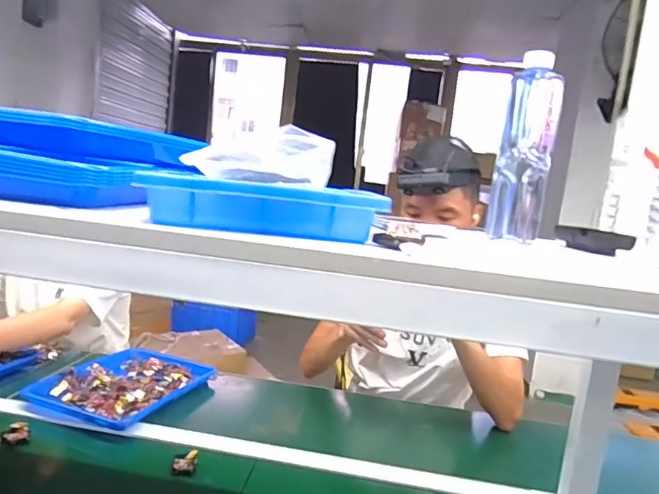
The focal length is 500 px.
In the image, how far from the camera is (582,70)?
7.981 ft

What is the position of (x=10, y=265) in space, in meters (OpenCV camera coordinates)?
(-0.280, 0.016, 0.429)

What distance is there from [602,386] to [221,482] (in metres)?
0.58

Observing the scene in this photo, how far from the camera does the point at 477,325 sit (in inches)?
15.61

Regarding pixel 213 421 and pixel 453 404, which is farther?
pixel 453 404

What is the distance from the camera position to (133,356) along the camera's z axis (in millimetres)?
1104

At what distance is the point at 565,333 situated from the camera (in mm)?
386

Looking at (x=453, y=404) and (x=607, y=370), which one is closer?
(x=607, y=370)

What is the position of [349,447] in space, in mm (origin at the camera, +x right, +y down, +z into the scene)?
(46, 479, 1206)

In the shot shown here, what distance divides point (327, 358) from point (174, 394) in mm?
337

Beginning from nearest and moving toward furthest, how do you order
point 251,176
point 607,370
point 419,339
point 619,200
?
point 251,176 → point 619,200 → point 607,370 → point 419,339

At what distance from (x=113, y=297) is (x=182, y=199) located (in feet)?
2.88

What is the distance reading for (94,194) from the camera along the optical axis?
484 millimetres

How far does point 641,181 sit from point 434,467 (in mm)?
716

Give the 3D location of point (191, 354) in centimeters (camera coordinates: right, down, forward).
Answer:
(-66.0, 51.4, 237.2)

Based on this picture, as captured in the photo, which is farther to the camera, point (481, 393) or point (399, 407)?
point (399, 407)

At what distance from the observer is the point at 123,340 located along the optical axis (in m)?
1.31

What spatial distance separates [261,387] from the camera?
3.537 ft

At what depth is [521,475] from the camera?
3.042 ft

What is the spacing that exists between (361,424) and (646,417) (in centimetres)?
185.4

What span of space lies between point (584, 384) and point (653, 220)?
27.5cm

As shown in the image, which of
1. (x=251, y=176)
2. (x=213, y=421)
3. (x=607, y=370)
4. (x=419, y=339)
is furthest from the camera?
(x=419, y=339)

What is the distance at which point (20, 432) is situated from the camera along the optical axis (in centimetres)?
77.4
